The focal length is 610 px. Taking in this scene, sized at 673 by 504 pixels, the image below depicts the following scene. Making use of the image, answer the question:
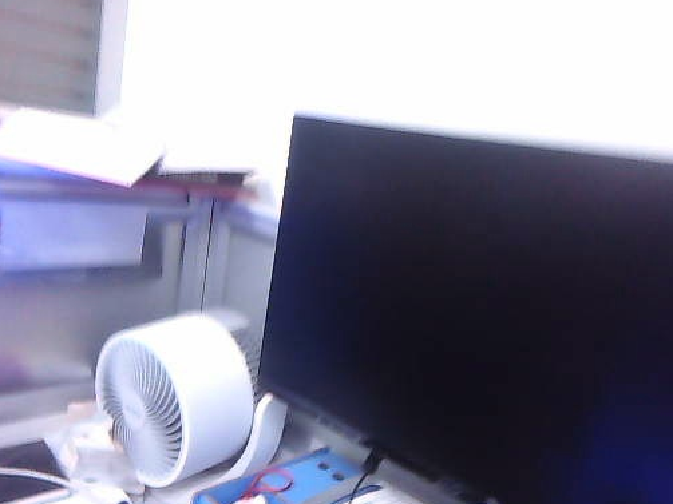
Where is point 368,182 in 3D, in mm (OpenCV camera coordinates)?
(32, -69, 603)

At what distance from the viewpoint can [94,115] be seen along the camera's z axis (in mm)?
994

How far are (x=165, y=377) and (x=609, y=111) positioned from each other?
1.886ft

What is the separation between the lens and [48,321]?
33.20 inches

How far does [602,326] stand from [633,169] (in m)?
0.12

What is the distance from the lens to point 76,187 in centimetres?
77.2

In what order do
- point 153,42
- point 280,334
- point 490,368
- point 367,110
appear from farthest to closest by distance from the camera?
point 153,42 → point 367,110 → point 280,334 → point 490,368

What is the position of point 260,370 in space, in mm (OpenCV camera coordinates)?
(-89, 140, 716)

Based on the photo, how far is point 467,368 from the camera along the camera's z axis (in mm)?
535

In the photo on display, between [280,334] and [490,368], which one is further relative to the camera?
[280,334]

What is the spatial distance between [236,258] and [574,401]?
0.58 meters

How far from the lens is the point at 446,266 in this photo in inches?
21.55

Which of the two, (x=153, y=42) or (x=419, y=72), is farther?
(x=153, y=42)

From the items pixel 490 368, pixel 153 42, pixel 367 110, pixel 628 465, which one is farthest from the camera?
pixel 153 42

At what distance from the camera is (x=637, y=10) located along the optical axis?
546mm

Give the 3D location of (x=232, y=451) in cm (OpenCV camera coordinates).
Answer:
(-13.1, 25.2, 77.2)

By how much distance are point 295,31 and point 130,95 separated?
331 millimetres

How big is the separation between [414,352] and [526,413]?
119mm

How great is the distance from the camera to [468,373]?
0.53m

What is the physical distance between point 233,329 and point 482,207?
1.333 ft

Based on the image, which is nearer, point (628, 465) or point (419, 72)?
point (628, 465)

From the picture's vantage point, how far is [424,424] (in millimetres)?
566

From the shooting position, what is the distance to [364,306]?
2.003 ft
